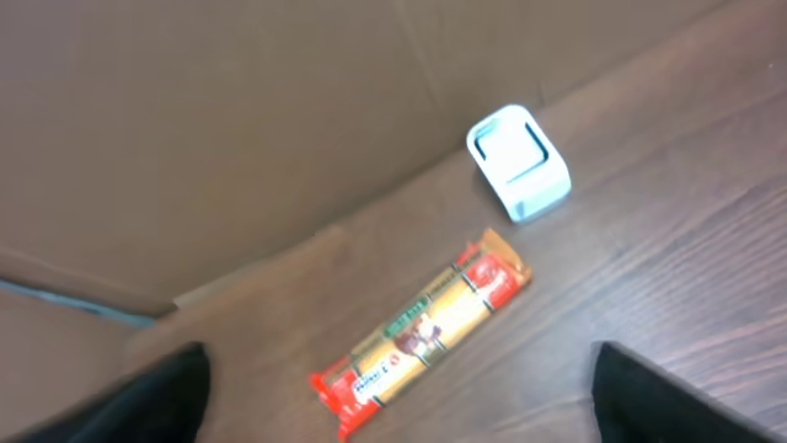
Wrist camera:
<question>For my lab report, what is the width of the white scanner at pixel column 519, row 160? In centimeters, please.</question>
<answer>9.3 cm, roughly.</answer>
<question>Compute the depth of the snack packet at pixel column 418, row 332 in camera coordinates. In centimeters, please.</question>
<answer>Roughly 51.6 cm.</answer>
